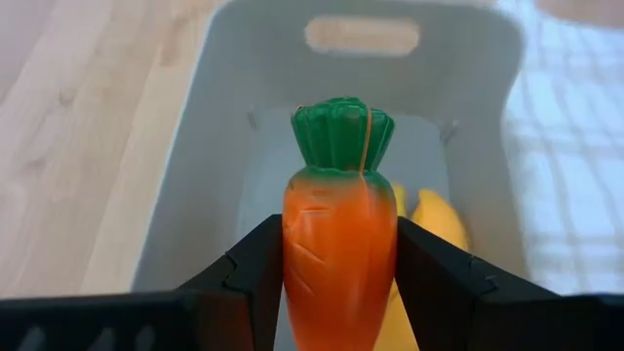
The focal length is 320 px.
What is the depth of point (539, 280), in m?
0.15
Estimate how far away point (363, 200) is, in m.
0.09
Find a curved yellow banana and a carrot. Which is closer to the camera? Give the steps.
Curved yellow banana: at (434, 215), depth ≈ 15.6 cm
Carrot: at (338, 224), depth ≈ 8.5 cm
Depths: 8.5 < 15.6
Answer: carrot
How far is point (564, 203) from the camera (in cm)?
16.3
